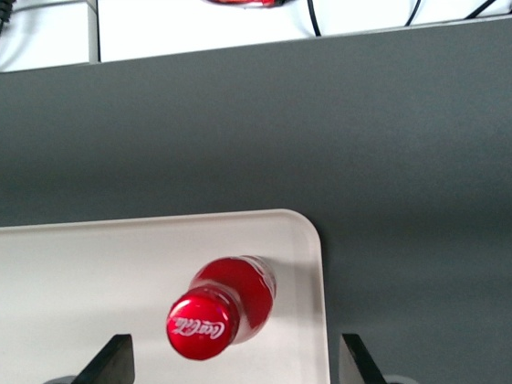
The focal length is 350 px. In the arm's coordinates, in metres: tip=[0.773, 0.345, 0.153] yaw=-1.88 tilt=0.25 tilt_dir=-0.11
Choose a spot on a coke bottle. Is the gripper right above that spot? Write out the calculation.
Coke bottle: pixel (221, 306)
Spot straight below the gripper: (233, 340)
Gap right in the image ≈ -0.003 m
Gap up in the image ≈ 0.017 m
Image right, in the arm's axes = (cos(yaw), sin(yaw)) = (cos(-1.88), sin(-1.88)) = (-0.304, -0.953)
Image up, in the arm's axes = (-sin(yaw), cos(yaw)) = (0.953, -0.304)
Move = gap right * image right + gap up * image up = -0.003 * (-0.304, -0.953) + 0.017 * (0.953, -0.304) = (0.017, -0.002) m
Goal = tip + move = (0.773, 0.345) + (0.017, -0.002) = (0.790, 0.343) m
Length of the move = sqrt(0.017^2 + (-0.002)^2) = 0.017 m
Lined up (within 0.02 m)? 0.017 < 0.02, so yes
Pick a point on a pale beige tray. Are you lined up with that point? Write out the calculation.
Pale beige tray: pixel (67, 283)
Spot straight below the gripper: (233, 340)
Gap right in the image ≈ -0.177 m
Gap up in the image ≈ 0.016 m
Image right, in the arm's axes = (cos(yaw), sin(yaw)) = (cos(-1.88), sin(-1.88)) = (-0.304, -0.953)
Image up, in the arm's axes = (-sin(yaw), cos(yaw)) = (0.953, -0.304)
Move = gap right * image right + gap up * image up = -0.177 * (-0.304, -0.953) + 0.016 * (0.953, -0.304) = (0.069, 0.164) m
Goal = tip + move = (0.773, 0.345) + (0.069, 0.164) = (0.842, 0.509) m
Length of the move = sqrt(0.069^2 + 0.164^2) = 0.178 m
Lined up (within 0.02 m)? 0.178 >= 0.02, so no
